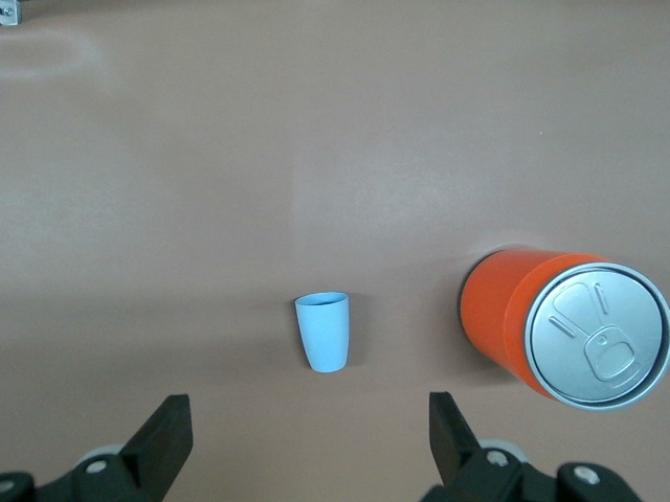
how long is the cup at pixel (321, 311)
119 mm
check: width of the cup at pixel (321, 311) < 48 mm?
no
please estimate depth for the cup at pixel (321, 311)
574 mm
